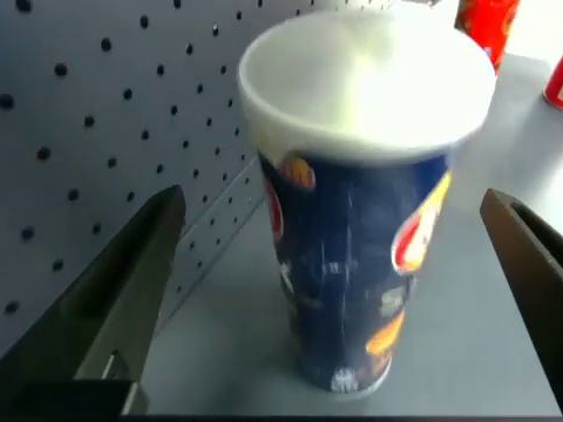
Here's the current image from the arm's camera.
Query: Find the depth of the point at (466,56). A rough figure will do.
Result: The point at (466,56) lies at roughly 10 centimetres from the camera.
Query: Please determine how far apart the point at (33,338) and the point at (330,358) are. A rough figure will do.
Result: The Euclidean distance from the point at (33,338) to the point at (330,358) measures 15 centimetres.
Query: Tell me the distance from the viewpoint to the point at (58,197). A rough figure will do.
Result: The z-distance from the camera to the point at (58,197) is 19 centimetres.
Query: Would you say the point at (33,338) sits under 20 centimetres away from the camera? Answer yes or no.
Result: yes
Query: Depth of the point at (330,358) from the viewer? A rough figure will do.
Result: Along the camera's viewing axis, the point at (330,358) is 19 centimetres out.
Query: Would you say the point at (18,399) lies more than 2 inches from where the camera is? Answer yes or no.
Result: yes
